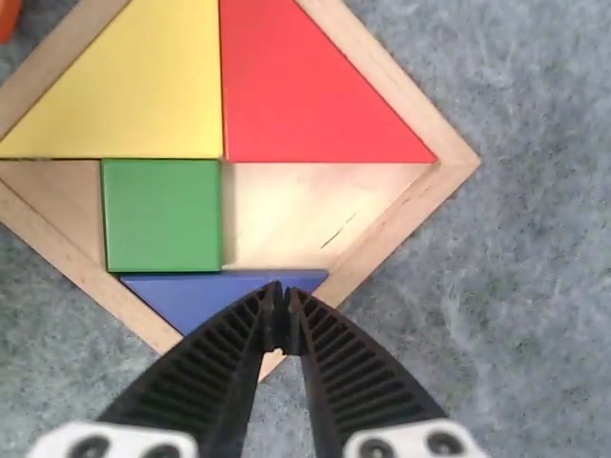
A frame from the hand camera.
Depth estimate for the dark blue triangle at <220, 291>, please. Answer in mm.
About 144 millimetres from the camera.
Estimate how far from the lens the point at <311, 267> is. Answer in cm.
15.1 centimetres or so.
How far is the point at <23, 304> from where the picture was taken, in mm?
146 millimetres or so.
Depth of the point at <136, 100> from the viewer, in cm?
Close to 13.1 centimetres.
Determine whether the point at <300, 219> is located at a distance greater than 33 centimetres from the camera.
No
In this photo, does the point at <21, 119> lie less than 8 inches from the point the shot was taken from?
Yes
